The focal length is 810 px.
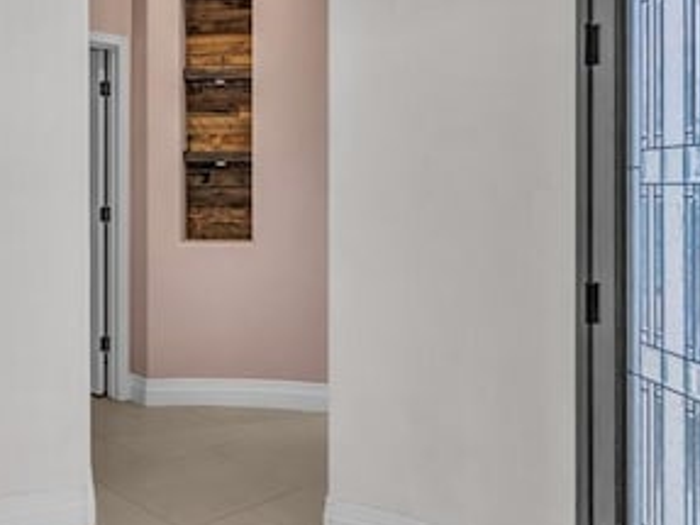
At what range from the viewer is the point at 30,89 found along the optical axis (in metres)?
2.67

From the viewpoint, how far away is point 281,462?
372 centimetres

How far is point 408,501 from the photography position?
2.75 metres

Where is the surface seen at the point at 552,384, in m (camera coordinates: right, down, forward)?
(0.53, 0.33, 2.34)

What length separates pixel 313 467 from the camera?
3.68 meters

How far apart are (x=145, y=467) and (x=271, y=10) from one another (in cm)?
256

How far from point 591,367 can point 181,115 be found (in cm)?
306

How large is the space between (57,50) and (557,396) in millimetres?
1975

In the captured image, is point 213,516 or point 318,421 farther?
point 318,421

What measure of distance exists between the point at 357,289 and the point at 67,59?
131 centimetres

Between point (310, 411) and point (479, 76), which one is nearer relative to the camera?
point (479, 76)

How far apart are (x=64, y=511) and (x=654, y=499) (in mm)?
1927

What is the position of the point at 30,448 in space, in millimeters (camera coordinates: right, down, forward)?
(-1139, 661, 2784)

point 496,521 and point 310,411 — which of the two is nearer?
point 496,521

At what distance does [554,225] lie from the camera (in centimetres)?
229

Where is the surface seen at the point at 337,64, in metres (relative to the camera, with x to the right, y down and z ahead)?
(-0.05, -0.69, 2.78)

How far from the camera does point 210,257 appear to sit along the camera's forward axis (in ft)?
15.2

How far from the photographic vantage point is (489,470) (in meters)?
2.54

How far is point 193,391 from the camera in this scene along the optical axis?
15.3 ft

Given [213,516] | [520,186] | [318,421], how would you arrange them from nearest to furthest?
1. [520,186]
2. [213,516]
3. [318,421]

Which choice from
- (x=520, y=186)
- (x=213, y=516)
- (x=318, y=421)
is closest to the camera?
(x=520, y=186)

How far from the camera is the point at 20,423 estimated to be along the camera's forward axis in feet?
9.04

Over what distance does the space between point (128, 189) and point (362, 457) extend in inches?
98.2
